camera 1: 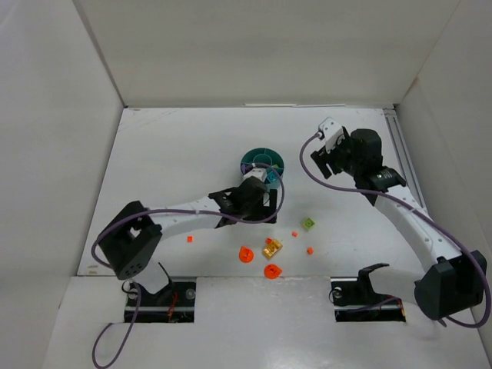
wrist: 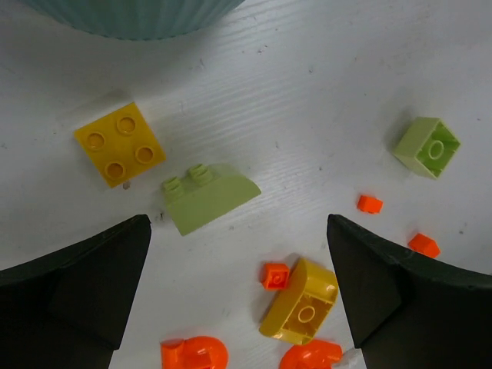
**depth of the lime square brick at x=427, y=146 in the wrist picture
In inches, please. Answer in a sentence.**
Its depth is about 8.0 in.

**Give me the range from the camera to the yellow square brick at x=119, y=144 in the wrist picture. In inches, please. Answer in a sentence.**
The camera is 5.7 in from the yellow square brick at x=119, y=144 in the wrist picture.

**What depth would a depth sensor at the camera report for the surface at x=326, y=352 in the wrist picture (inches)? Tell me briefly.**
Looks like 9.7 in.

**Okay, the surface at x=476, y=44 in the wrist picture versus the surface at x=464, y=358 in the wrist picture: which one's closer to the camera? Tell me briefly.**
Going with the surface at x=464, y=358 in the wrist picture.

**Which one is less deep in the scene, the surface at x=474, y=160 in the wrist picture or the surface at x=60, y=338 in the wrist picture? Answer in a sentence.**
Pretty sure it's the surface at x=60, y=338 in the wrist picture.

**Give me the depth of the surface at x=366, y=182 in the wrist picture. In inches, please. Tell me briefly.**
Somewhere near 8.7 in.

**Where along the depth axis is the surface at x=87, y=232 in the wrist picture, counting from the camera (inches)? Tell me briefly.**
6.6 in.

